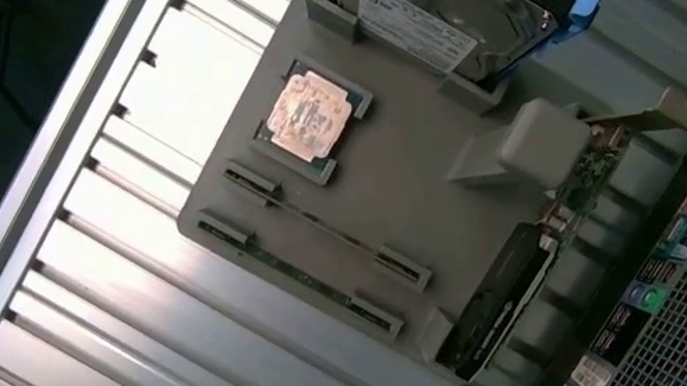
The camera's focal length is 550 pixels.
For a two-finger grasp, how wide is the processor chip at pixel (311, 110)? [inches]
The width across the processor chip at pixel (311, 110) works out to 1.7 inches.

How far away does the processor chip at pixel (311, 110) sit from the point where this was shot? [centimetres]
From where the picture was taken, the processor chip at pixel (311, 110) is about 33.7 centimetres away.

